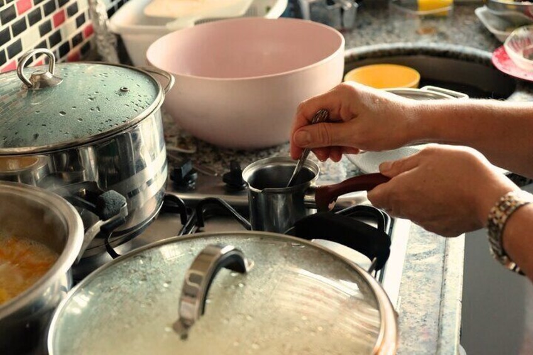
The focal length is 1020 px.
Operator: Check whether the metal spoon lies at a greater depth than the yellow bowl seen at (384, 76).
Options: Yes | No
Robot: No
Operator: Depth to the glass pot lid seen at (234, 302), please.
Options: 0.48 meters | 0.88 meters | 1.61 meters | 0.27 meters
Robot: 0.88 meters
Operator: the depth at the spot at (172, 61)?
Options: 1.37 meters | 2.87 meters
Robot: 1.37 meters
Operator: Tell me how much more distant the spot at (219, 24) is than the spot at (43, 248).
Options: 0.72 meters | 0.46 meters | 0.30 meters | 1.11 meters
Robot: 0.46 meters
